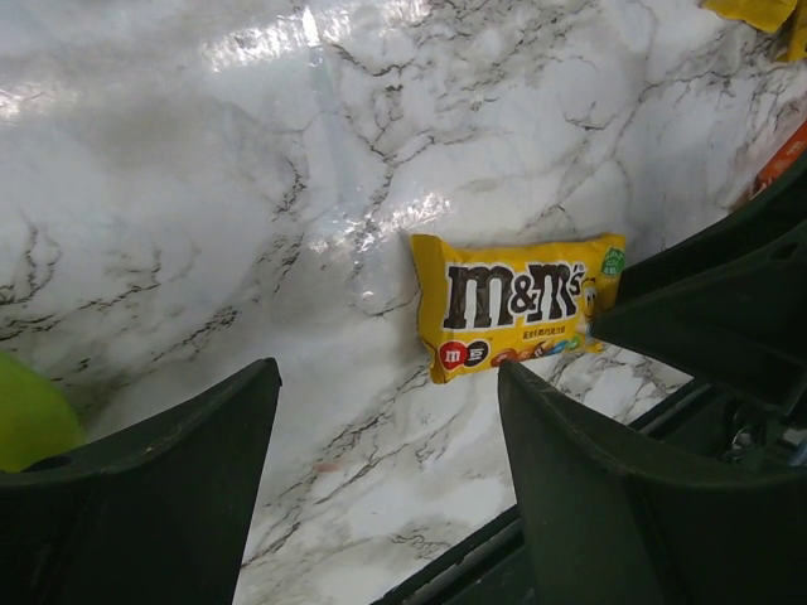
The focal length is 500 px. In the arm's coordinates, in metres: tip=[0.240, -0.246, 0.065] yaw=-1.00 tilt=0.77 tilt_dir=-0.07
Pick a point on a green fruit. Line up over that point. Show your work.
Green fruit: pixel (40, 427)
Spot straight below the gripper: (324, 325)
Gap right in the image: about -0.088 m
Gap up in the image: about -0.003 m
Image right, in the arm's axes = (cos(yaw), sin(yaw)) = (cos(-1.00), sin(-1.00)) = (0.540, -0.841)
Image up, in the arm's axes = (-sin(yaw), cos(yaw)) = (0.841, 0.540)
Move = gap right * image right + gap up * image up = -0.088 * (0.540, -0.841) + (-0.003) * (0.841, 0.540) = (-0.050, 0.072) m
New position = tip + move = (0.240, -0.246) + (-0.050, 0.072) = (0.190, -0.174) m
Length of the move = sqrt((-0.050)^2 + 0.072^2) = 0.088 m
Already lined up (within 0.02 m)? 0.088 >= 0.02, so no
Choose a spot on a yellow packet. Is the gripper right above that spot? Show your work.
Yellow packet: pixel (522, 303)
Spot straight below the gripper: (324, 325)
Gap right in the image: about 0.077 m
Gap up in the image: about 0.004 m
Image right, in the arm's axes = (cos(yaw), sin(yaw)) = (cos(-1.00), sin(-1.00)) = (0.540, -0.841)
Image up, in the arm's axes = (-sin(yaw), cos(yaw)) = (0.841, 0.540)
Move = gap right * image right + gap up * image up = 0.077 * (0.540, -0.841) + 0.004 * (0.841, 0.540) = (0.045, -0.063) m
New position = tip + move = (0.240, -0.246) + (0.045, -0.063) = (0.285, -0.309) m
Length of the move = sqrt(0.045^2 + (-0.063)^2) = 0.077 m
Lined up (within 0.02 m)? 0.077 >= 0.02, so no
